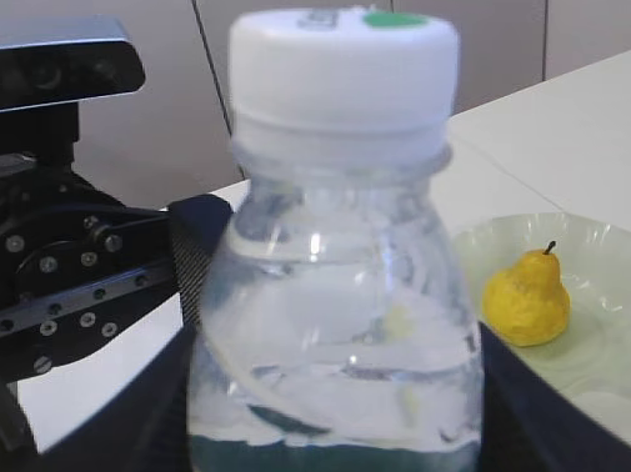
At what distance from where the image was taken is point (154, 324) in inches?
27.13

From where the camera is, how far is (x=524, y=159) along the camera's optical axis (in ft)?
2.747

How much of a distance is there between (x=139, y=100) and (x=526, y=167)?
678mm

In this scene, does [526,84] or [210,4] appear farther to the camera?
[526,84]

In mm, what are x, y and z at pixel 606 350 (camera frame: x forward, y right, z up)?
(559, 265, -104)

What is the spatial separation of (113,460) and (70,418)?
588mm

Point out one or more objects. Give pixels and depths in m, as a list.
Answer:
- plate (607, 310): 0.590 m
- pear (526, 299): 0.544 m

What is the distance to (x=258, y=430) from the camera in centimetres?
10.1

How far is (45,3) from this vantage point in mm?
966

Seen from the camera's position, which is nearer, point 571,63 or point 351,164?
point 351,164

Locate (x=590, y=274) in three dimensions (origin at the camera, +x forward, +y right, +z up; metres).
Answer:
(0.615, 0.277, -0.038)

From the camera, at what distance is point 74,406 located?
61.5cm

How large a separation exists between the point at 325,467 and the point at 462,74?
1.540 metres

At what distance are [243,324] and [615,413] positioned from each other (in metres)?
0.493

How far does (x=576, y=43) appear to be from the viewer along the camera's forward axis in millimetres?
1482

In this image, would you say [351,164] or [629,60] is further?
[629,60]

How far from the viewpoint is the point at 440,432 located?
0.333 ft

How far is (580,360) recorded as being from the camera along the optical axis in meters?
0.555
